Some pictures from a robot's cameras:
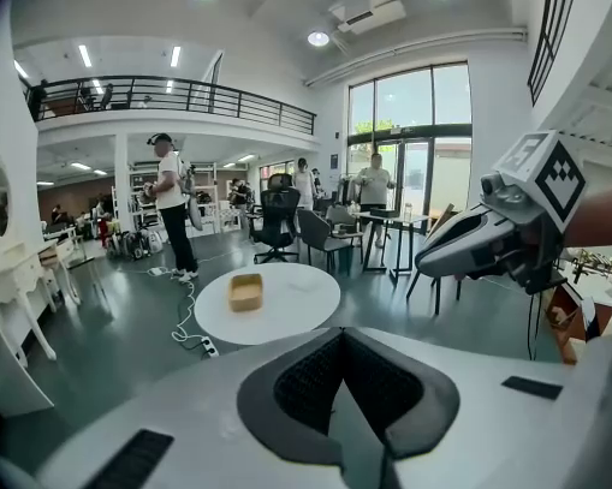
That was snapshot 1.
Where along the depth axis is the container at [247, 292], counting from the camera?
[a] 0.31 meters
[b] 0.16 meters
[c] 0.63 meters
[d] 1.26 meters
c
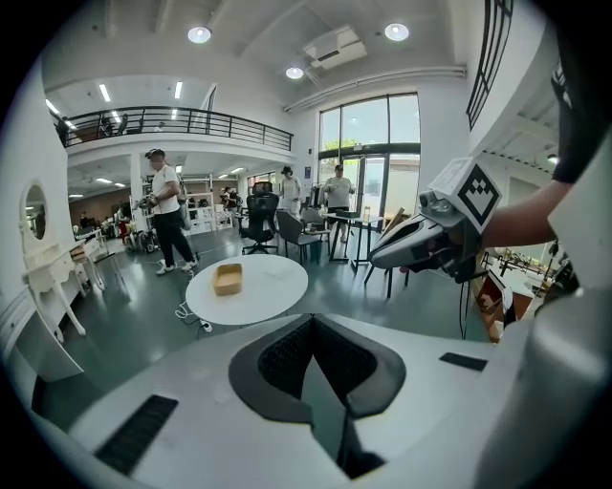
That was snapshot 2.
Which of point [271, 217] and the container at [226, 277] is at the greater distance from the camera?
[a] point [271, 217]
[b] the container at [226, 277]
a
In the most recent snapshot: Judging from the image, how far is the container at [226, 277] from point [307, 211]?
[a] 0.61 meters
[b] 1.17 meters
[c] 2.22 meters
c
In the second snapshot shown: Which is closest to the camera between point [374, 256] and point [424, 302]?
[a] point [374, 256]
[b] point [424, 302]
a
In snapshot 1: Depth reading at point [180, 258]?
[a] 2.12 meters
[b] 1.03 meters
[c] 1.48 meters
a
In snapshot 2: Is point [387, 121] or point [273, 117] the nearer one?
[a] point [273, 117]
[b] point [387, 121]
b
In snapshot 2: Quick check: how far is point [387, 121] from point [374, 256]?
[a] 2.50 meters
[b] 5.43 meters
b
